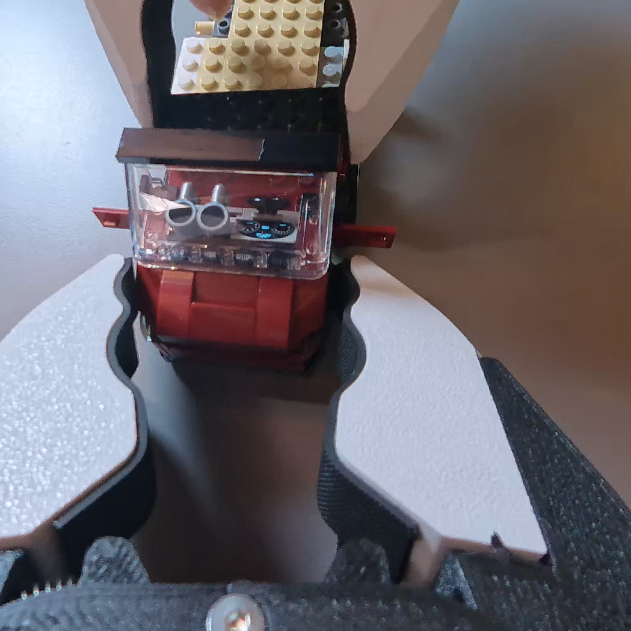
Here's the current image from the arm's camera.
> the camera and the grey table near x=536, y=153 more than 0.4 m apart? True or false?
False
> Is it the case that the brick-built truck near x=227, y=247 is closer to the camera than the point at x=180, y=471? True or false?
True
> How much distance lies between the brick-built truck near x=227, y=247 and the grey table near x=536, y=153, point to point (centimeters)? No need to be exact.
About 12 cm
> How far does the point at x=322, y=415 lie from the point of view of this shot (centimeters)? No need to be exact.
About 14 cm
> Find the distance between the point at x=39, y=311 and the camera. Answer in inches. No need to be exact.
About 4 in
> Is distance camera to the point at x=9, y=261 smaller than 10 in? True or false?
True
